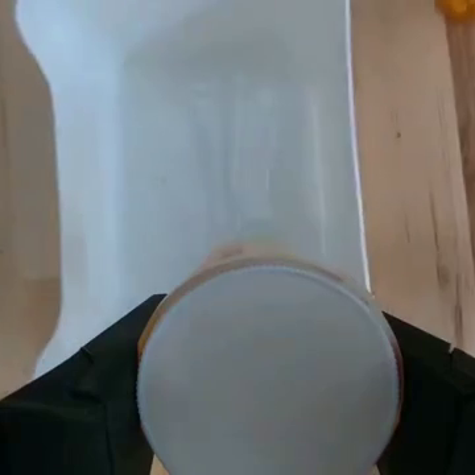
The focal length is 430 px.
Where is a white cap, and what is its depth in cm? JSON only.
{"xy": [268, 375], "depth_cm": 6.8}
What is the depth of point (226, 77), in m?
0.245
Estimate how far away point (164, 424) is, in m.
0.069
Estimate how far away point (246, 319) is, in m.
0.067
